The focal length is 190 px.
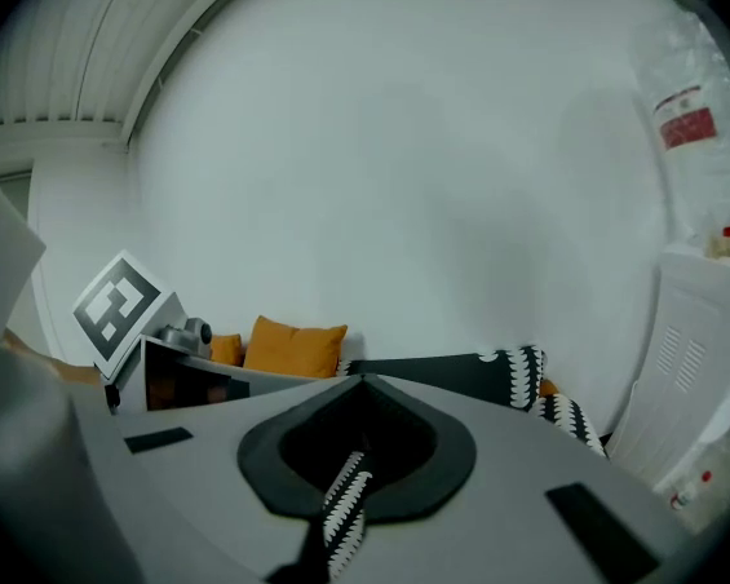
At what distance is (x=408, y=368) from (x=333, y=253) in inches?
14.46

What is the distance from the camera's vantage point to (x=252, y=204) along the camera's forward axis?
1.848 feet

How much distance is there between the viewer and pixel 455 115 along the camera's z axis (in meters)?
0.310

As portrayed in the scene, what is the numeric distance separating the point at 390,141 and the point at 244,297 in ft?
2.382

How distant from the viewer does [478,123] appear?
30.0 cm

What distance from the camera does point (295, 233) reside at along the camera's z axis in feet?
1.756

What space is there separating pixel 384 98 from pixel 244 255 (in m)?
0.657

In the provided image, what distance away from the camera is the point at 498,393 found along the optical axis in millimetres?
377

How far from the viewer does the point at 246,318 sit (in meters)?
0.731

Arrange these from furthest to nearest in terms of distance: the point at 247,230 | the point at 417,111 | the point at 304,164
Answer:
the point at 247,230 > the point at 304,164 > the point at 417,111

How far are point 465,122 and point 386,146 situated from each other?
0.615 feet

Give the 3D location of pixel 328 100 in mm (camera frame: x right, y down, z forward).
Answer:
(-97, -513, 383)

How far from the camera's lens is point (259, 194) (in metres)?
0.543

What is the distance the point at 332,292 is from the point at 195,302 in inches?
36.52

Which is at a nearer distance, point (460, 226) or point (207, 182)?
point (460, 226)

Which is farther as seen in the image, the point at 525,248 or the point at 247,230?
the point at 247,230

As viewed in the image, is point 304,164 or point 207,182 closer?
point 304,164

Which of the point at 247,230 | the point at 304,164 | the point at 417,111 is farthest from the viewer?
the point at 247,230

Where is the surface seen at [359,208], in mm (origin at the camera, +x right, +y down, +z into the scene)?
(-13, -204, 452)

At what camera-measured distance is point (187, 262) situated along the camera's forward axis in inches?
32.66

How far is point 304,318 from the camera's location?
2.008 feet

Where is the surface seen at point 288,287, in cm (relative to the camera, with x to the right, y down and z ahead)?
(-24.4, -1.3, 60.0)

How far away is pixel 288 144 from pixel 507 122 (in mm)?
567
